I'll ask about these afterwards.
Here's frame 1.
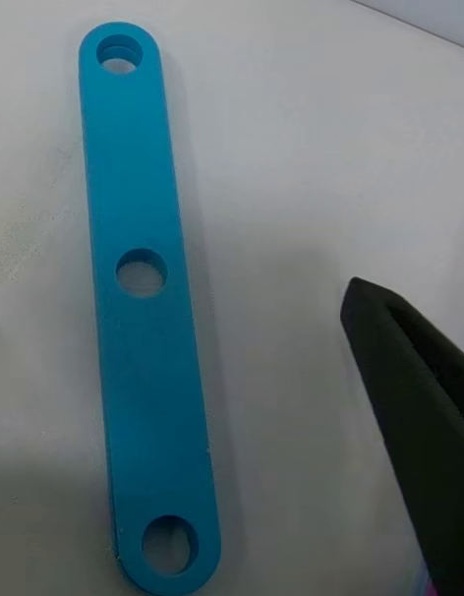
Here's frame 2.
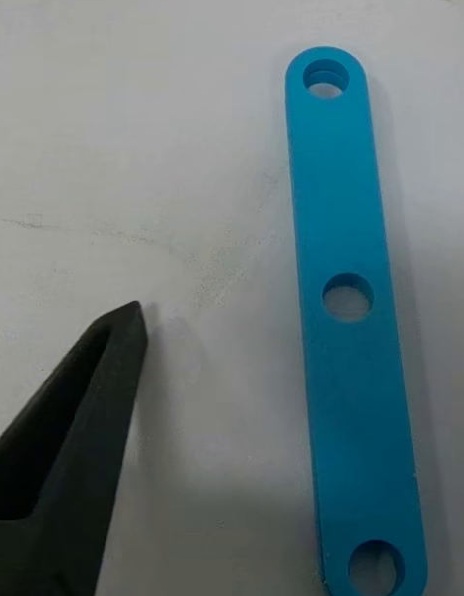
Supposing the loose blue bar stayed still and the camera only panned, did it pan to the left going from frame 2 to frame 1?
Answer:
No.
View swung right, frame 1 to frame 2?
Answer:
No.
